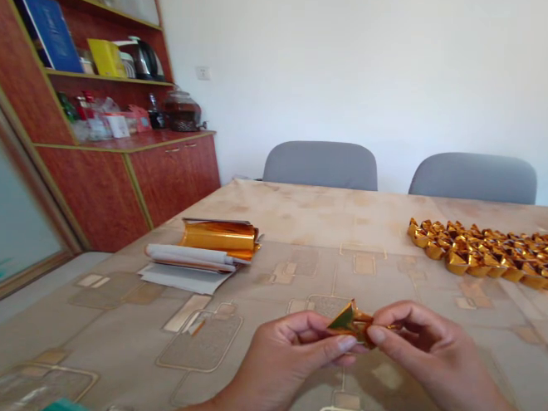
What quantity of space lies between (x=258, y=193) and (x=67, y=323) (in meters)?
0.52

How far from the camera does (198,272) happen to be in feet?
1.41

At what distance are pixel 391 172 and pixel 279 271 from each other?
1346 millimetres

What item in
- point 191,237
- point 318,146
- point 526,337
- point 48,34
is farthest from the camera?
point 48,34

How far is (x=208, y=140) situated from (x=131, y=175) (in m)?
0.72

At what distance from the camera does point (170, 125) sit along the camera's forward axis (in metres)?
1.83

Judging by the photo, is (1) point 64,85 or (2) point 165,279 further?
(1) point 64,85

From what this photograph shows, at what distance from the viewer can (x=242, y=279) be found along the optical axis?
42.0 centimetres

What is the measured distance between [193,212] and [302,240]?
296 millimetres

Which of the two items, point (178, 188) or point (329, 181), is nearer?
point (329, 181)

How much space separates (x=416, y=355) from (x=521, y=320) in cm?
26.7

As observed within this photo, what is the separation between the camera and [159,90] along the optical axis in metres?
1.76

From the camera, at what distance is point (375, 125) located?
1440 millimetres

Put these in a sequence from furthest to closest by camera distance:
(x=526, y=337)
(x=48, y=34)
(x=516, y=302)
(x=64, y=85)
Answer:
1. (x=64, y=85)
2. (x=48, y=34)
3. (x=516, y=302)
4. (x=526, y=337)

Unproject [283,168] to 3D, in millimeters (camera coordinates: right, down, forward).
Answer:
(38, -176, 934)

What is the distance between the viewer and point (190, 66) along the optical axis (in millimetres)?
1706

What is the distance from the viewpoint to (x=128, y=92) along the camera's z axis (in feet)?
5.29

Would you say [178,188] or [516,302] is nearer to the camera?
[516,302]

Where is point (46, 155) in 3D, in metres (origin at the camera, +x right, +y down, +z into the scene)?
(-0.966, -0.290, 1.359)

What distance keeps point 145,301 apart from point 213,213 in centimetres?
30.4

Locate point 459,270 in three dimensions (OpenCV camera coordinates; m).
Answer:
(0.320, 0.150, 0.399)

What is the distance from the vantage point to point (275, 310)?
35.7 centimetres

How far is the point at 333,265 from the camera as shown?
17.36 inches
